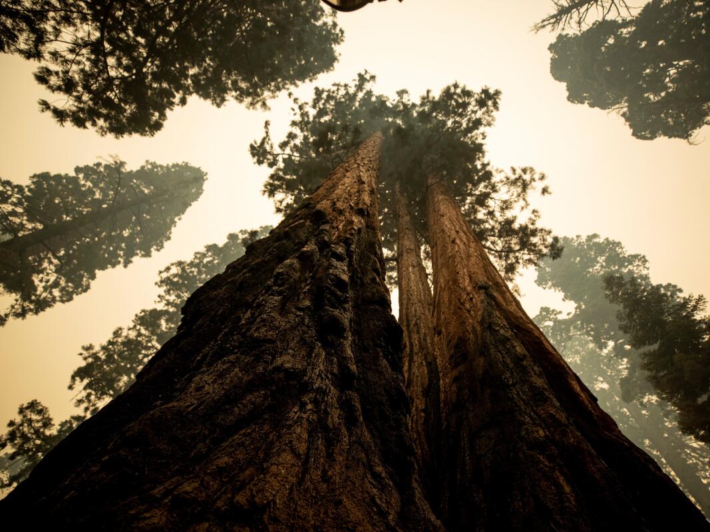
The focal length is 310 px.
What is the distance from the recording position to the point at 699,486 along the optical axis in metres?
19.2

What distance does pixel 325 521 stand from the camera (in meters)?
0.94

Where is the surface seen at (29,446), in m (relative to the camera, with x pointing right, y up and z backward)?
(-8.17, -4.56, -8.24)

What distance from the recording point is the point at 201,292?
7.40 feet

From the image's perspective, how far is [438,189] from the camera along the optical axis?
6.96 metres

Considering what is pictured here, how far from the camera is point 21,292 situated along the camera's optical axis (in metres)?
13.7

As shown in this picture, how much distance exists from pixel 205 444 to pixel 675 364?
13182mm

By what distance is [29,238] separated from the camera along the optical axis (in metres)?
15.9

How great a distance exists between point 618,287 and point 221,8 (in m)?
16.8

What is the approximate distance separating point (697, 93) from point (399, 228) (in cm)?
1894

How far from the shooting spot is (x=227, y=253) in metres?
21.0

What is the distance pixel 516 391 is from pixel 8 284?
18662mm

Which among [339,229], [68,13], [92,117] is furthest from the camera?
[92,117]

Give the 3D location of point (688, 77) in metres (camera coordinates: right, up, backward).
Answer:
(16.44, 9.28, -14.59)

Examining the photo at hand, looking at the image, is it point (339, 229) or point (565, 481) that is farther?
point (339, 229)

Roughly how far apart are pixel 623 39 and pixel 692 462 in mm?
30550

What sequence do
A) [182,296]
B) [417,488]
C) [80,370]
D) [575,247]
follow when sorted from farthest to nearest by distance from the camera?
[575,247], [182,296], [80,370], [417,488]

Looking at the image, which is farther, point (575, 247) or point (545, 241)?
point (575, 247)

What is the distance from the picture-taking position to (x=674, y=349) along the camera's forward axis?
9.51 metres

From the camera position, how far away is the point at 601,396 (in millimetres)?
30708

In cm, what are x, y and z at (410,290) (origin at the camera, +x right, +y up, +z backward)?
(91, -40, -501)

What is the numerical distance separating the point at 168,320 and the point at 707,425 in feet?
65.0

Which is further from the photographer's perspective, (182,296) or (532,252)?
(182,296)
